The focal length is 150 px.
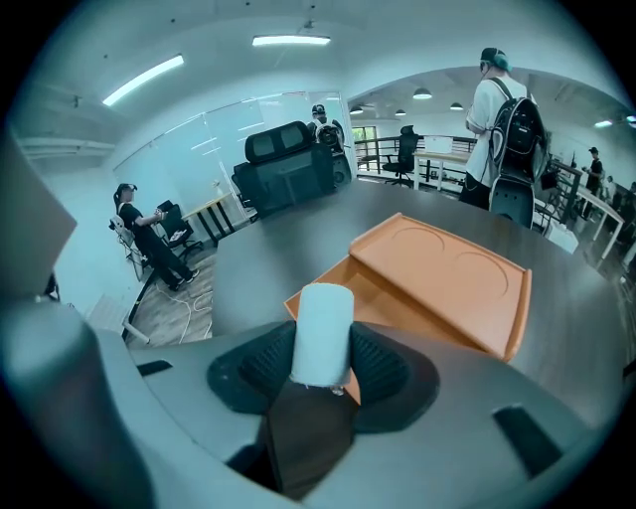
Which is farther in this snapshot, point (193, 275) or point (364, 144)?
point (364, 144)

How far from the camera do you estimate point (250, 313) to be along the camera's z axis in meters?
0.264

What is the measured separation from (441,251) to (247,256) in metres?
0.466

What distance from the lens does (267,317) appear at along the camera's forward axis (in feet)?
0.820

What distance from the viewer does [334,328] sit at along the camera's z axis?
9.9cm

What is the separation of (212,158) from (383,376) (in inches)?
140.33

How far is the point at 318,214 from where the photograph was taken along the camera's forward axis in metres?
0.549

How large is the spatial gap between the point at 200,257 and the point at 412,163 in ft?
13.385

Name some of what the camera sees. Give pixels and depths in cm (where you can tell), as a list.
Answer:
- backpack (505,123)
- white cylinder (321,334): 9.7 cm

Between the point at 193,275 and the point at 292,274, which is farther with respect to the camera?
the point at 193,275

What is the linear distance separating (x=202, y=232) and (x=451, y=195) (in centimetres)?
463.3

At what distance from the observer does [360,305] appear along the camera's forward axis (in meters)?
0.227

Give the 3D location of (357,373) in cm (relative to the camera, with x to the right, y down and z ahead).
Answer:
(2.6, 8.9, 9.1)

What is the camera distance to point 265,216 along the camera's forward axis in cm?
78.3

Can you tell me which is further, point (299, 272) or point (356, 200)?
point (356, 200)

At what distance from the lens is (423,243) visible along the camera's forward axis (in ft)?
0.684

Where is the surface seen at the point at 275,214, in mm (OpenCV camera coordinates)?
(-210, -175, 667)

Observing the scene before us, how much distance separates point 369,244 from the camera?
0.238m
